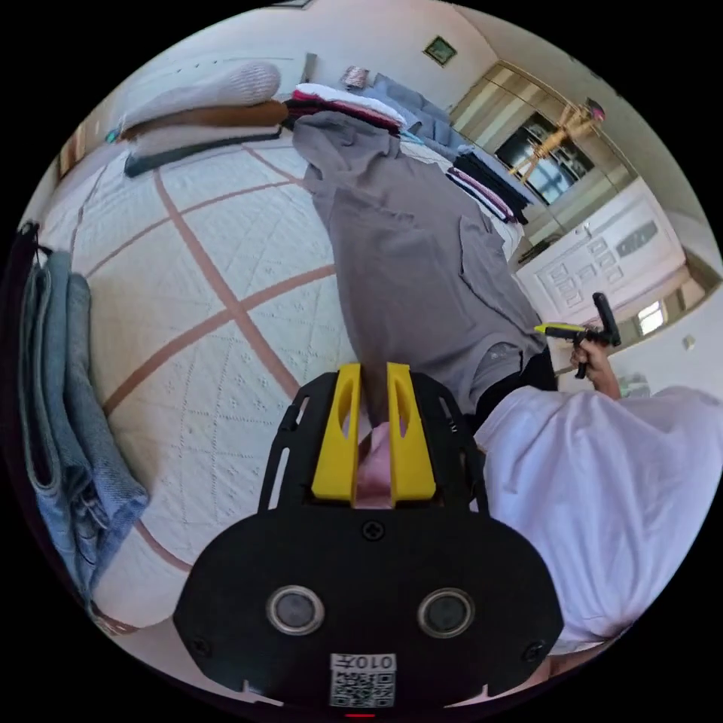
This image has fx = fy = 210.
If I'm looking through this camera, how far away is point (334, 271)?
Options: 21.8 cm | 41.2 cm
21.8 cm
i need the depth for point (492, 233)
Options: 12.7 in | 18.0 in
18.0 in
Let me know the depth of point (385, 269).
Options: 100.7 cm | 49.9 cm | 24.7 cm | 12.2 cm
24.7 cm
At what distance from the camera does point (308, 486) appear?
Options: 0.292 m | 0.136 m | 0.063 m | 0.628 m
0.063 m
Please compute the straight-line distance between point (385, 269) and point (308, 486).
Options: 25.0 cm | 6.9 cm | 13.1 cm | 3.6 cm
25.0 cm
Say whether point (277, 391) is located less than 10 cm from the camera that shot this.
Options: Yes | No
No
